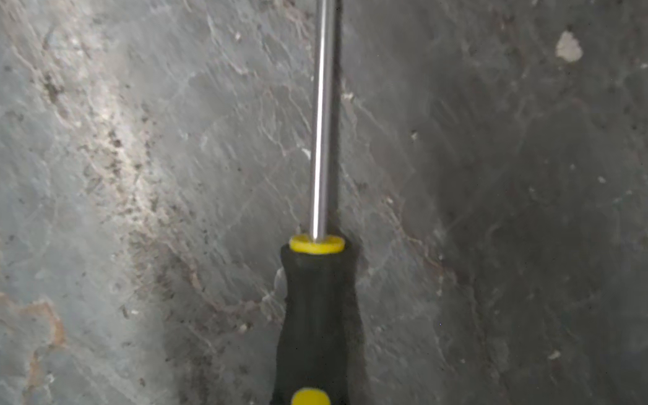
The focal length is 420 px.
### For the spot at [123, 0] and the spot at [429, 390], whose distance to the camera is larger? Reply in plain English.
The spot at [429, 390] is deeper.

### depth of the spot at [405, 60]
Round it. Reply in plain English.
It's about 11cm away.

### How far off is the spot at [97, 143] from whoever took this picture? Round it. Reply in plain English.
Roughly 11cm.

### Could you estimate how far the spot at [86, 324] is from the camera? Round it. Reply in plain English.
Close to 12cm.

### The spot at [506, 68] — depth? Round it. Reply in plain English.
It's 11cm away.

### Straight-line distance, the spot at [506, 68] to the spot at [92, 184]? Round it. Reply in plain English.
~11cm

